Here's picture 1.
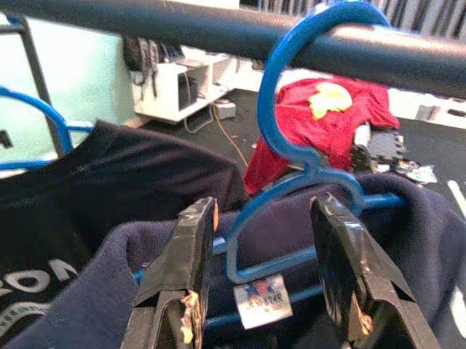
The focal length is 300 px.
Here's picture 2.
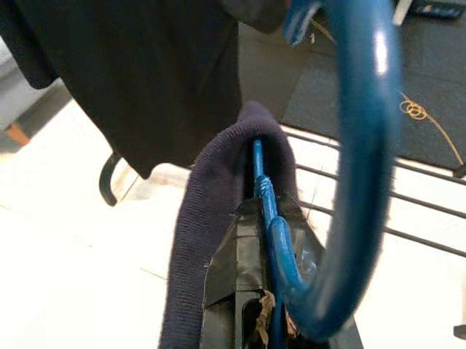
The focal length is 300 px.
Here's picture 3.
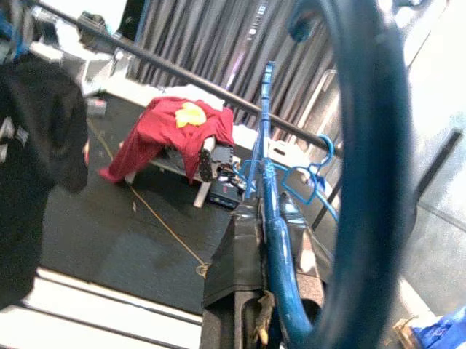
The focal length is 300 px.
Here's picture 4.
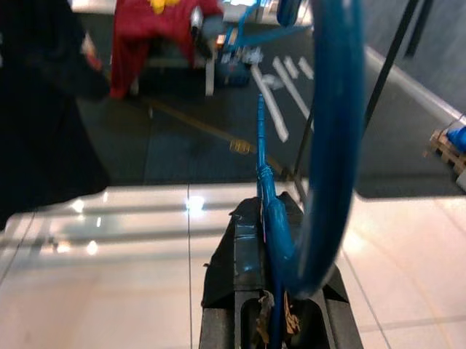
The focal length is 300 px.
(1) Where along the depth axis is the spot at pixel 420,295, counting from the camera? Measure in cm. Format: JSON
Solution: {"result_cm": 93.3}
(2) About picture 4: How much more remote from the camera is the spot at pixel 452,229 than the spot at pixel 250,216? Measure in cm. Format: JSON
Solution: {"result_cm": 106.4}
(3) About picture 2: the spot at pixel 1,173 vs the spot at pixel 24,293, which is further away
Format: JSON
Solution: {"result": "spot at pixel 1,173"}
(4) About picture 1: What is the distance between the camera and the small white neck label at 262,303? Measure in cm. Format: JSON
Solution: {"result_cm": 18.5}
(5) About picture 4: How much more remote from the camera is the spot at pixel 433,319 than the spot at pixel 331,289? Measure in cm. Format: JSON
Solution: {"result_cm": 81.8}
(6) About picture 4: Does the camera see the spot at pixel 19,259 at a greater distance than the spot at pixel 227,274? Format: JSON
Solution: {"result": true}
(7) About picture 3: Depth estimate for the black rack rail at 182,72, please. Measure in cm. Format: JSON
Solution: {"result_cm": 49.6}
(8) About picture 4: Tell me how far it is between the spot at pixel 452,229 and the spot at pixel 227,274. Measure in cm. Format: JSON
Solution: {"result_cm": 139.2}
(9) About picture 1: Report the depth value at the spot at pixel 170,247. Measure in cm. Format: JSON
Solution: {"result_cm": 7.9}
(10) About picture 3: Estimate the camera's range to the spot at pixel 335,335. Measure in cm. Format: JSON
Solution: {"result_cm": 6.8}
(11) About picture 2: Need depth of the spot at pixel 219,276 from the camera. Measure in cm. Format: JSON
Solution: {"result_cm": 6.6}
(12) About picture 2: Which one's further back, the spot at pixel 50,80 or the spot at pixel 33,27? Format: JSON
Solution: {"result": "spot at pixel 50,80"}
